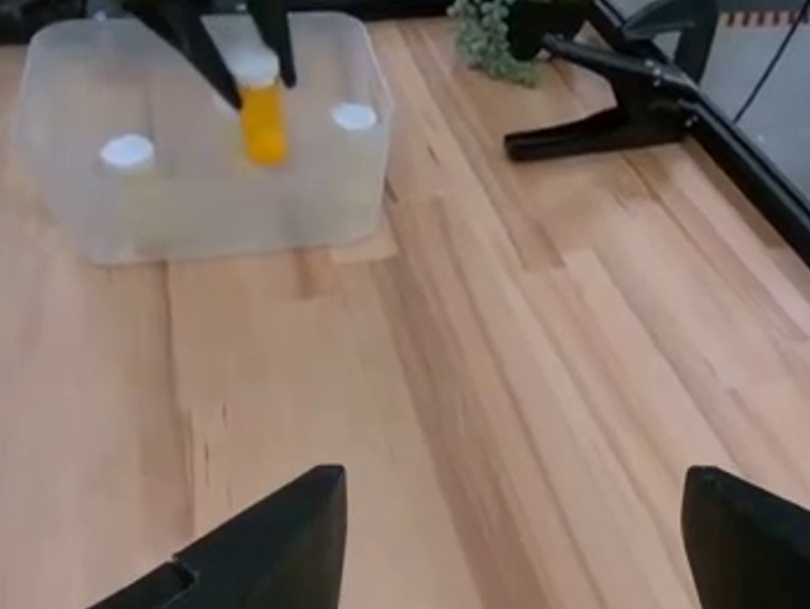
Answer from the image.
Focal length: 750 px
<question>How much should the hand move in the plane normal to the approach direction to point right at the white cap near column 126, row 153 (cm)?</question>
<answer>18.3 to the left, then 2.2 up</answer>
<question>In the direction the gripper is pointing, how far off is the white cap near column 126, row 153 (cm)? Number only.</question>
<answer>30.9</answer>
